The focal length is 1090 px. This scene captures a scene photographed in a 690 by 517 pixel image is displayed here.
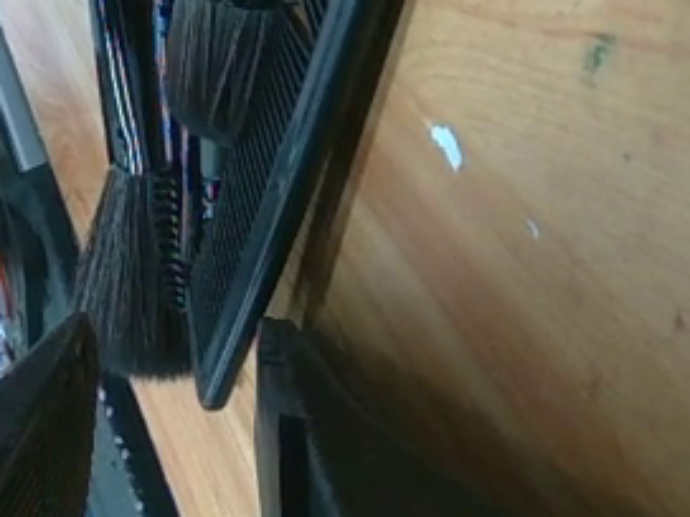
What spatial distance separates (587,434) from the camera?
0.284 ft

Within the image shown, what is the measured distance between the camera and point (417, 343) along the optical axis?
4.48 inches

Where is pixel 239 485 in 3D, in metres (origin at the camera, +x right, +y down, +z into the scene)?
(-0.018, 0.038, 0.185)

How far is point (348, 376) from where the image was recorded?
0.13m

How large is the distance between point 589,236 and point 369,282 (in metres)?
0.04

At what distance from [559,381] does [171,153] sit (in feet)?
0.33

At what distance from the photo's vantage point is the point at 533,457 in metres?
0.09

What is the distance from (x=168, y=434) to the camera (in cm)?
23.3

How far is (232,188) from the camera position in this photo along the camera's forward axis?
15.2 centimetres

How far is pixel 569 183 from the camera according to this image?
0.08 meters

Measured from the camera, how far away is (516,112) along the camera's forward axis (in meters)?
0.09

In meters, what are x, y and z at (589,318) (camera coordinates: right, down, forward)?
(0.018, 0.004, 0.084)

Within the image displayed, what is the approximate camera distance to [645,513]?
8.2 cm

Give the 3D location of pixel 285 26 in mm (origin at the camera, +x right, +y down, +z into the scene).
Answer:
(-8, -28, 130)

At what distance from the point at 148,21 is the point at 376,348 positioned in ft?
0.26
